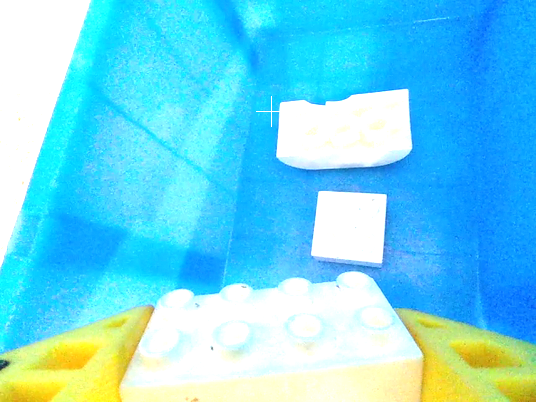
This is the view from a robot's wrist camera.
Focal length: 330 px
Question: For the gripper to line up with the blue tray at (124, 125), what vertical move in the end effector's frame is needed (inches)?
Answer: up 1.8 in

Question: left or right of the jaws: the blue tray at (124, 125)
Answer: left

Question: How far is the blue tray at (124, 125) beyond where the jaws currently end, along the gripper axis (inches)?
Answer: 1.7 in

